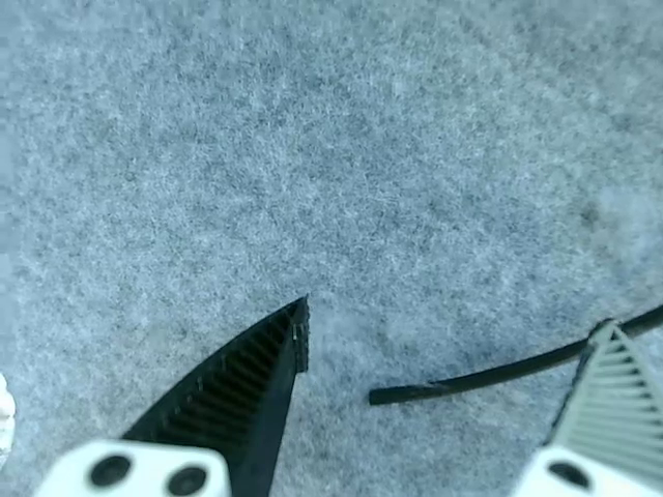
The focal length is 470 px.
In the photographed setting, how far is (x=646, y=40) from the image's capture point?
0.428 ft

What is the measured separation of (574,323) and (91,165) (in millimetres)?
173

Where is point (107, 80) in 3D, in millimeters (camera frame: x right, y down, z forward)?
(-81, -62, 170)

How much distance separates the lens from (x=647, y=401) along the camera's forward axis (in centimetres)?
8.8

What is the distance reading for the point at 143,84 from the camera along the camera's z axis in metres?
0.167

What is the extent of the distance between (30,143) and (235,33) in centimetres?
9.2

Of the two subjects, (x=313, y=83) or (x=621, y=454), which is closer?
(x=621, y=454)

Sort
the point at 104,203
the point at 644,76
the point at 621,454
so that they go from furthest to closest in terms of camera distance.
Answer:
the point at 104,203 → the point at 644,76 → the point at 621,454

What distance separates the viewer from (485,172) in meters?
0.141

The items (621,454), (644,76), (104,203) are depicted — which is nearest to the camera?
(621,454)

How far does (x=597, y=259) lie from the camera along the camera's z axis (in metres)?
0.136

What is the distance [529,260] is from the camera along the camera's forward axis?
0.140m

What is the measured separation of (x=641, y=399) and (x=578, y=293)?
0.175 ft

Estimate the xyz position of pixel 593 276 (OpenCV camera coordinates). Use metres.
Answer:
(0.076, 0.007, 0.137)

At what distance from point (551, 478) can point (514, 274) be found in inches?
3.12

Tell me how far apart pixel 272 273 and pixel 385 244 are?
0.041 m

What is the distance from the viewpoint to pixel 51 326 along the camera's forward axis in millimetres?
184

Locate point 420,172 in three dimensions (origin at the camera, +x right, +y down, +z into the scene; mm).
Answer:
(28, -25, 146)

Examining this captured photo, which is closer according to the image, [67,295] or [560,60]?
[560,60]

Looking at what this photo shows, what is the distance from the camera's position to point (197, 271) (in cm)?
16.9

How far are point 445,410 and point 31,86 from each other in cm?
18.9

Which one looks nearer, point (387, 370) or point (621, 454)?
point (621, 454)

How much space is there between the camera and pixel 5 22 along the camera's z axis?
0.178 m
